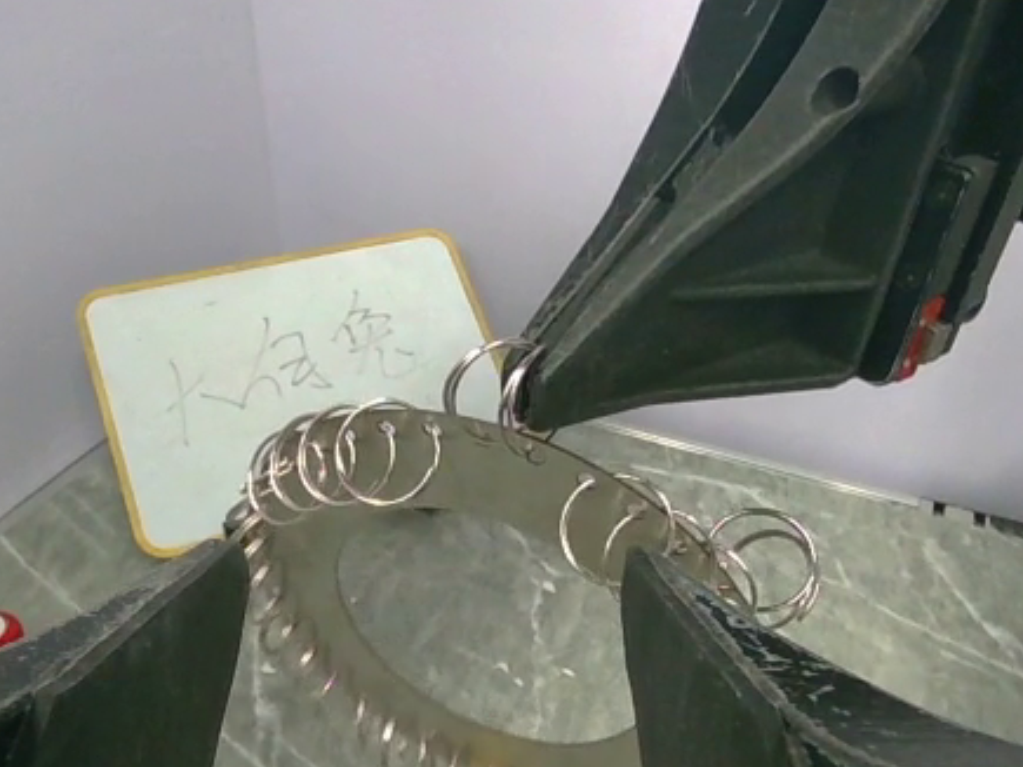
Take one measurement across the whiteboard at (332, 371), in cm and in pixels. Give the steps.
Real size ≈ 29.8 cm
Edge pixels: (106, 431), (486, 331)
Size in pixels = √((486 - 106)² + (431 - 331)²) = 393 px
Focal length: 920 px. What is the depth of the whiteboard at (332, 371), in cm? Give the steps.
Depth = focal length × real size / size in pixels = 920 × 29.8 / 393 = 69.8 cm
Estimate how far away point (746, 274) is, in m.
0.186
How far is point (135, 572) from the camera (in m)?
0.649
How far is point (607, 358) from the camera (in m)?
0.177
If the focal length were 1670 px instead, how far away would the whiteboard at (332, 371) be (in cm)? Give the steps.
Depth = focal length × real size / size in pixels = 1670 × 29.8 / 393 = 126.6 cm
